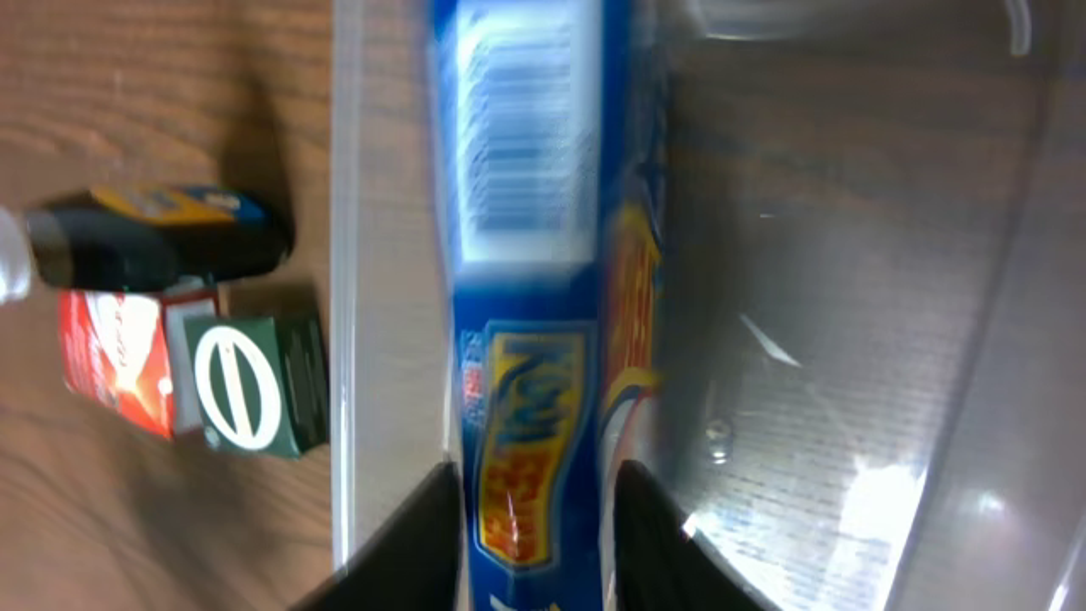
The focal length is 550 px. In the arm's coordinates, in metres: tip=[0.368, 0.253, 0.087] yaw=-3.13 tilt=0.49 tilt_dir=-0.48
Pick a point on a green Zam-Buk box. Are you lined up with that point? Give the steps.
Green Zam-Buk box: at (258, 355)
Going straight down, the gripper lands at: (536, 505)
Offset right in the picture ≈ -0.163 m
Offset up in the picture ≈ -0.015 m (measured parallel to the ground, though from here the point appears above the landing spot)
Picture right, in the arm's axes = (cos(yaw), sin(yaw)) = (cos(-3.13), sin(-3.13)) = (-1.000, -0.012)
Picture up, in the arm's axes = (-sin(yaw), cos(yaw)) = (0.012, -1.000)
Move = offset right × picture right + offset up × picture up = -0.163 × (-1.000, -0.012) + (-0.015) × (0.012, -1.000) = (0.163, 0.017) m
Goal = tip + move = (0.368, 0.253) + (0.163, 0.017) = (0.531, 0.270) m
Distance to move = √(0.163² + 0.017²) = 0.164 m
Lined up (within 0.02 m)? 0.164 ≥ 0.02, so no
